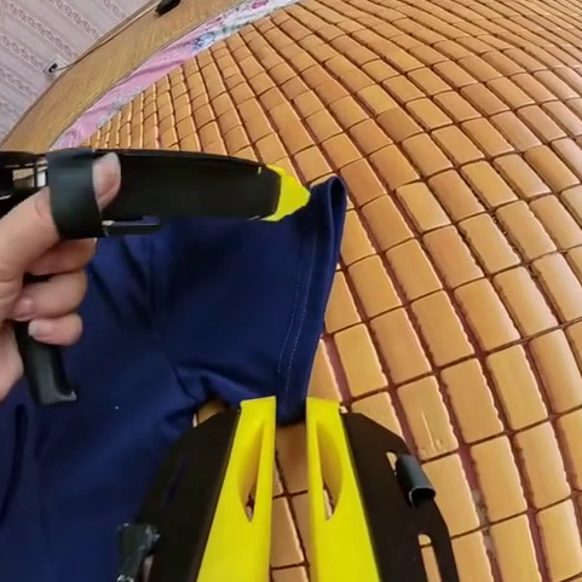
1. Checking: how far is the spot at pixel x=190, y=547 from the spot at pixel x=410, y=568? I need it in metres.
Roughly 0.047m.
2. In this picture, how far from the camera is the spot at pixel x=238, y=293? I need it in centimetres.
Roughly 21.5cm.
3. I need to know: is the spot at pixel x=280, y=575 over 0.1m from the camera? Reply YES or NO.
YES.
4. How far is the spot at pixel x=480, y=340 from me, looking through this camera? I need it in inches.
Roughly 6.0in.
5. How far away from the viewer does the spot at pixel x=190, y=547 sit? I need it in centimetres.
Roughly 5.5cm.
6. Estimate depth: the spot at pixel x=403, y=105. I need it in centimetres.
Roughly 24.2cm.
